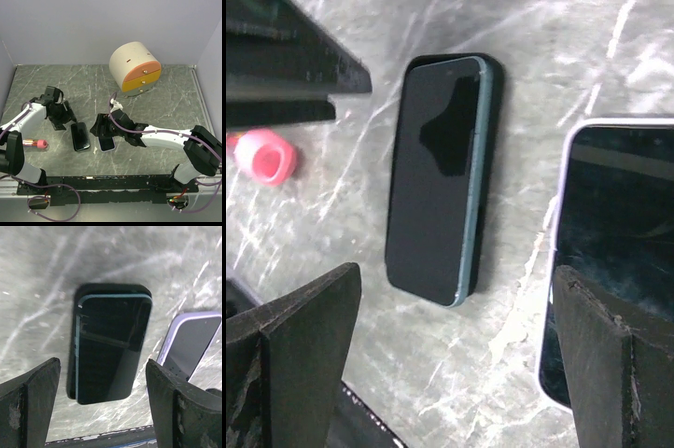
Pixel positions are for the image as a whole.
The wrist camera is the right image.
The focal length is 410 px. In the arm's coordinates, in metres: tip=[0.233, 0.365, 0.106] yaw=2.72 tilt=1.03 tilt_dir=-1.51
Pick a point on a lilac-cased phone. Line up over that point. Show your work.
Lilac-cased phone: pixel (639, 243)
Going straight down, the gripper lands at: (565, 254)
Gap right in the picture: about 0.042 m
Gap up in the picture: about 0.008 m
Picture right, in the arm's axes = (cos(yaw), sin(yaw)) = (cos(2.72), sin(2.72)) = (-0.912, 0.409)
Picture up, in the arm's axes = (-sin(yaw), cos(yaw)) = (-0.409, -0.912)
Move = gap right * picture right + gap up * picture up = 0.042 * (-0.912, 0.409) + 0.008 * (-0.409, -0.912) = (-0.042, 0.010) m
Goal = tip + move = (0.233, 0.365) + (-0.042, 0.010) = (0.191, 0.375) m
Distance to move = sqrt((-0.042)^2 + 0.010^2) = 0.043 m
Lined up before moving (within 0.02 m)? 0.043 >= 0.02, so no
